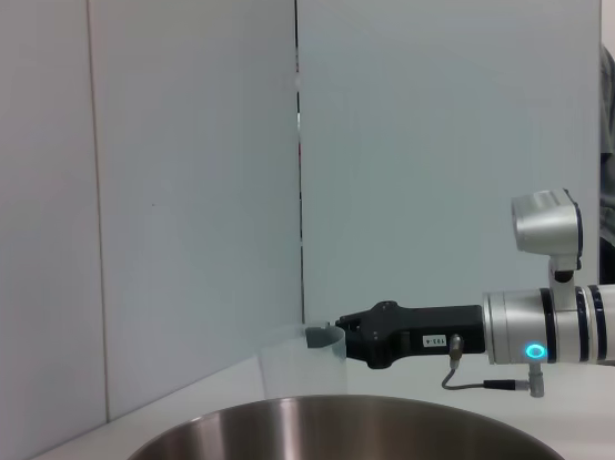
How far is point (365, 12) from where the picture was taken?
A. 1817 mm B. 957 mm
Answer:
B. 957 mm
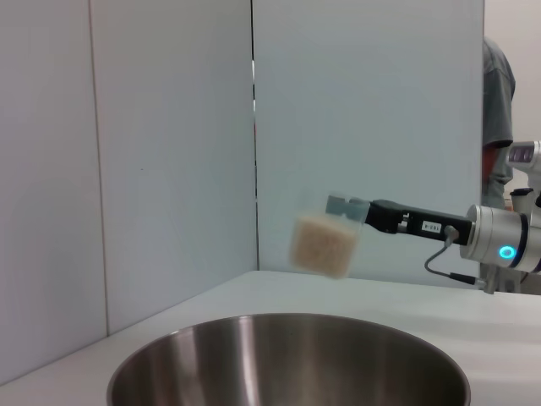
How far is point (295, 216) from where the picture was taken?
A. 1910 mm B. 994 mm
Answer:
B. 994 mm
